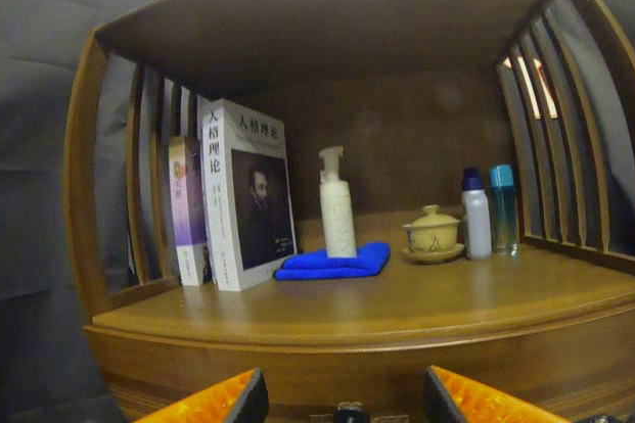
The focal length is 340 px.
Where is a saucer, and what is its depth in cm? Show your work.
Position in the image: (426, 257)
Edges: (403, 257), (462, 252)
Apparent size = √((462 − 403)² + (257 − 252)²) = 59 px
Physical size ≈ 8.2 cm
Distance from the camera = focal length × physical size / apparent size = 340 × 8.2 / 59 = 47.3 cm
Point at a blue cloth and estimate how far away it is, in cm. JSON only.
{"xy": [313, 266], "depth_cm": 42.8}
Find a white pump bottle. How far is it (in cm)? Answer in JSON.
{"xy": [335, 194], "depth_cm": 46.9}
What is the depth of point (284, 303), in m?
0.32
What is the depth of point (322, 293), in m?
0.35
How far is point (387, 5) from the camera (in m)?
0.32
